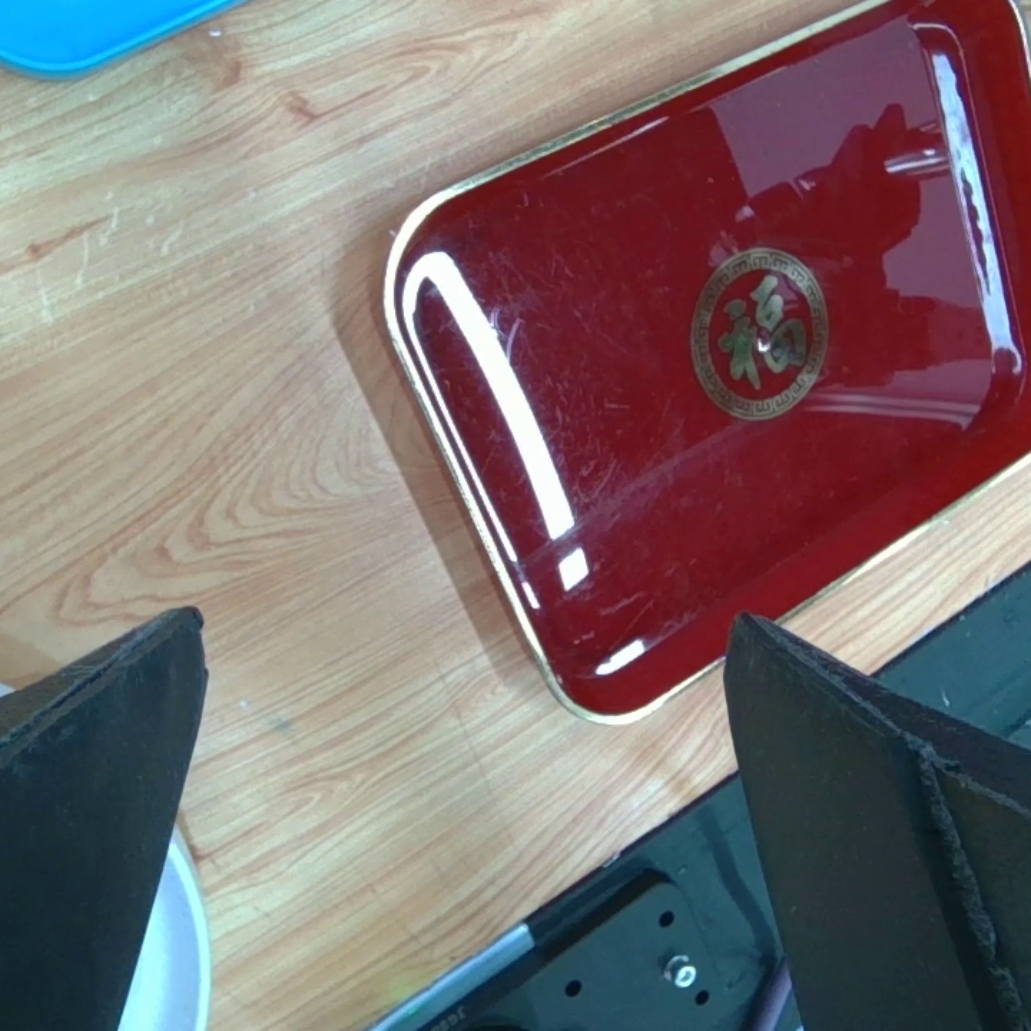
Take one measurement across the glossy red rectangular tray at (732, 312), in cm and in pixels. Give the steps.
True size ≈ 17.0 cm
Edge pixels: (667, 92), (874, 555)
Size in pixels = √((874 − 667)² + (555 − 92)²) = 507 px
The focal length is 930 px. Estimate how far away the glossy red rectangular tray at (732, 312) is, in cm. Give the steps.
Distance from the camera = focal length × true size / size in pixels = 930 × 17.0 / 507 = 31.2 cm
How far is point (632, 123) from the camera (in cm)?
27.2
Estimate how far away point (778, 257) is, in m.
0.301
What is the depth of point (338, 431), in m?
0.261
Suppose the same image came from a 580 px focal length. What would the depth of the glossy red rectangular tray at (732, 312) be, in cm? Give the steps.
Distance from the camera = focal length × true size / size in pixels = 580 × 17.0 / 507 = 19.4 cm
